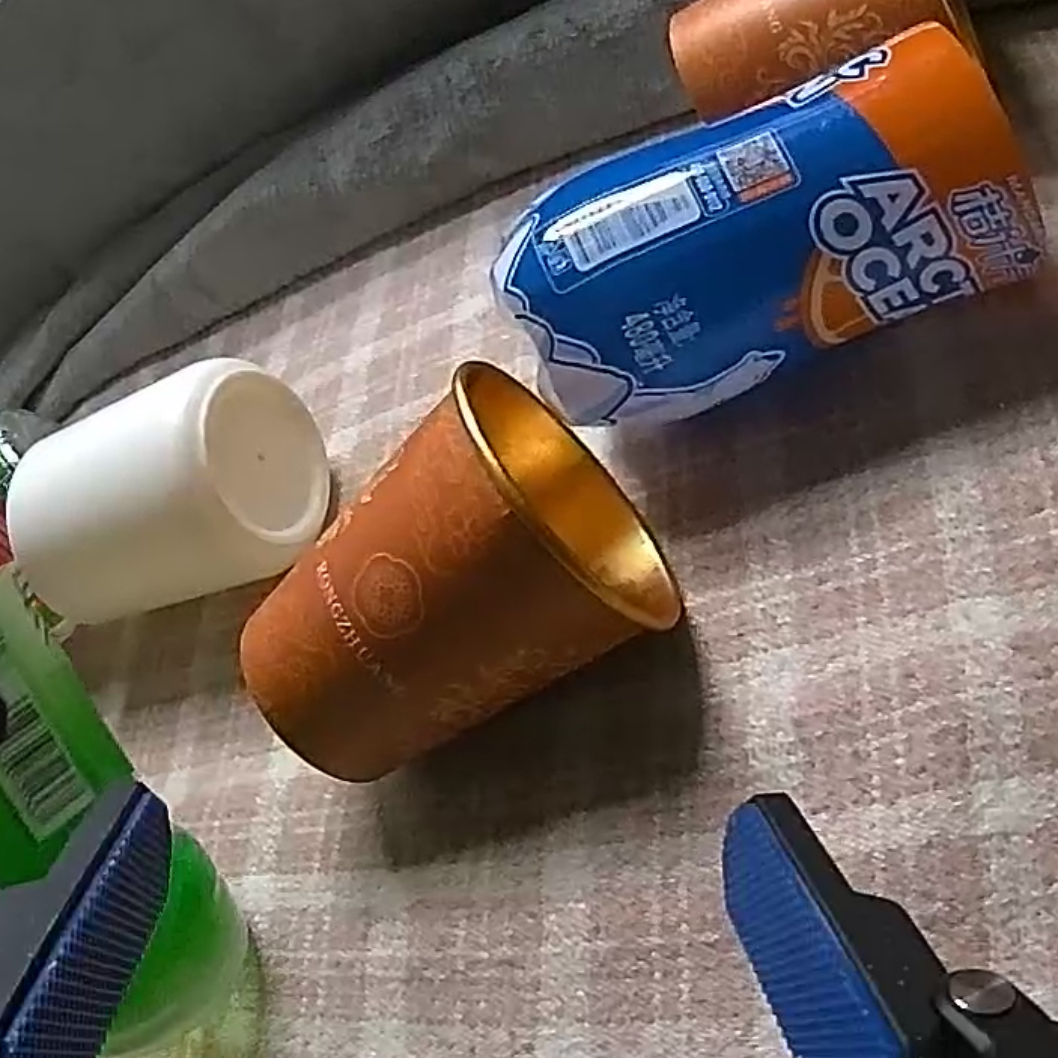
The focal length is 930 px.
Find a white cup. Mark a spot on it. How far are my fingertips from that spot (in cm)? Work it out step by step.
Where the fingertips would meet: pixel (444, 820), depth ≈ 12.9 cm
White cup: pixel (187, 489), depth ≈ 25.3 cm
Ahead = object depth - fingertip depth = 25.3 - 12.9 = 12.4 cm
Right of the fingertips ≈ -7.1 cm
Down from the fingertips ≈ -5.7 cm
Distance = √(ahead² + right² + down²) = √(12.4² + (-7.1)² + (-5.7)²) = 15.4 cm
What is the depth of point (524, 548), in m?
0.167
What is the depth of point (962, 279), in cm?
17.0
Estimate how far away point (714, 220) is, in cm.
17.6
